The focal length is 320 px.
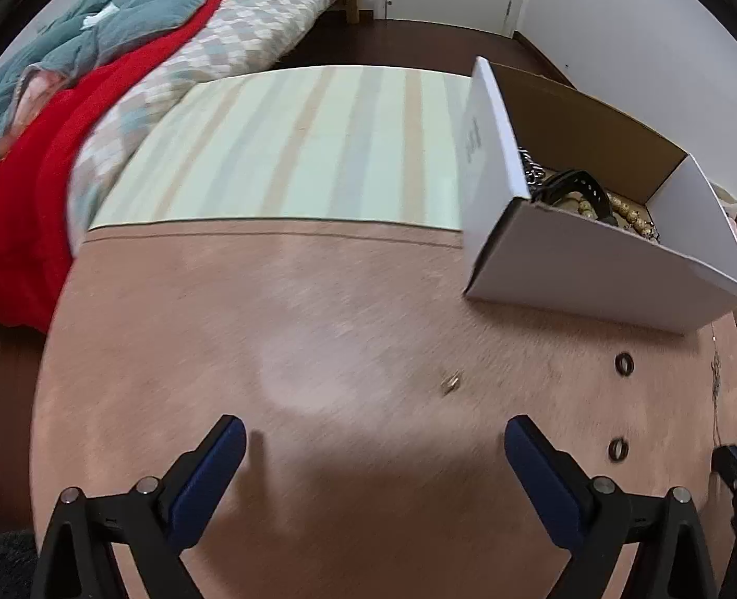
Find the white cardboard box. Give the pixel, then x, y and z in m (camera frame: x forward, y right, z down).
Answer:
(601, 273), at (0.106, 0.096, -0.013)

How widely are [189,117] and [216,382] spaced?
247 millimetres

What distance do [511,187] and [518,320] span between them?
7.9cm

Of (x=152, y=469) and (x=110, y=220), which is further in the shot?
(x=110, y=220)

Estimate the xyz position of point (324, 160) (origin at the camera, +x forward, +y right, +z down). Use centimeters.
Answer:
(19.0, -2.8, -8.9)

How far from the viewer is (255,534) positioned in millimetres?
102

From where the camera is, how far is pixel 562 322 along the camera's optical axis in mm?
144

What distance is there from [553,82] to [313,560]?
0.274 metres

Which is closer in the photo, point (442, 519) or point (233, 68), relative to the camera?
point (442, 519)

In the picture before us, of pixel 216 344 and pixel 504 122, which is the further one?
pixel 216 344

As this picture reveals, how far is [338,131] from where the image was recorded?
0.672 ft

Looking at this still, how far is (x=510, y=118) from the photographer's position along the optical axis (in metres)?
0.164

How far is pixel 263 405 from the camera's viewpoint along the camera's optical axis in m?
0.127

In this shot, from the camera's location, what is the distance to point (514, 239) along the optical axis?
102 millimetres

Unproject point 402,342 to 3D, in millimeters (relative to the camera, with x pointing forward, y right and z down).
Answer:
(140, 15, 19)

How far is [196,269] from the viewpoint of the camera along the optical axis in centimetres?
15.7

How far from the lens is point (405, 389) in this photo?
0.430 ft

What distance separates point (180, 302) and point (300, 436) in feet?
0.310
